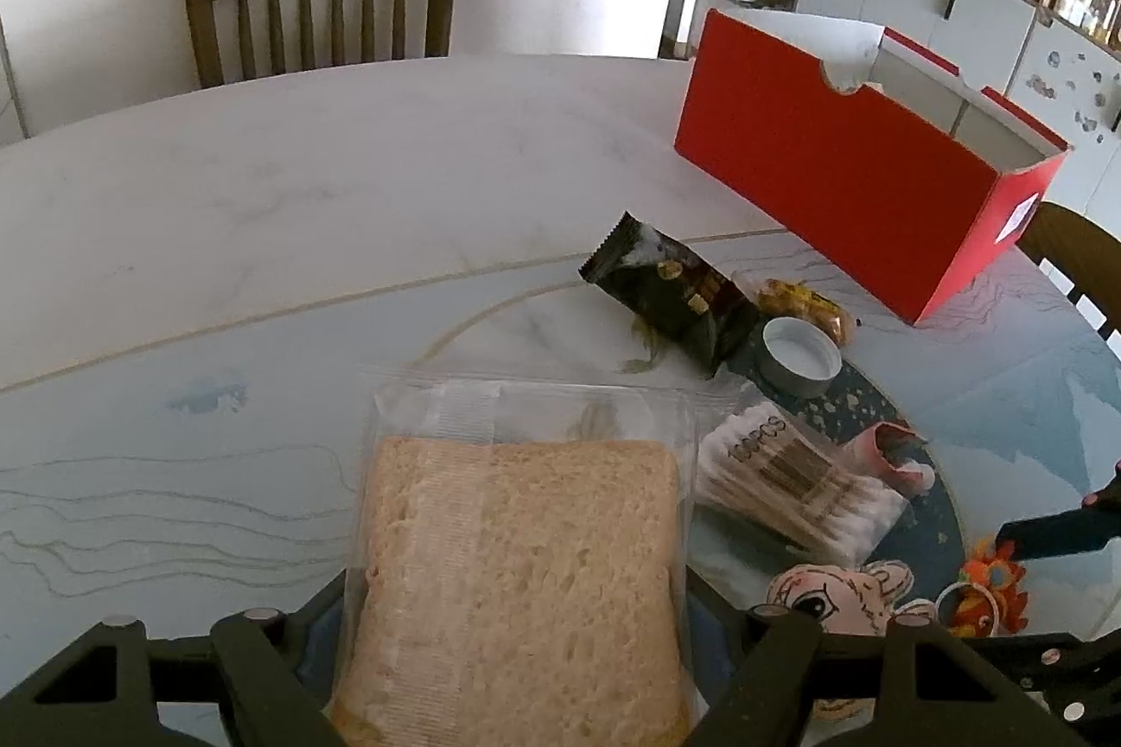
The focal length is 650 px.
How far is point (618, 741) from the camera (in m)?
0.111
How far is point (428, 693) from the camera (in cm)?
11.6
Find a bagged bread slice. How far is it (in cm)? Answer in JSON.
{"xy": [515, 631], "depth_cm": 12.3}
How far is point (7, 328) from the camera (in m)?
0.254
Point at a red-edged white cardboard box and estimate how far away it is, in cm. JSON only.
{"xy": [909, 174], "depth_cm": 27.8}
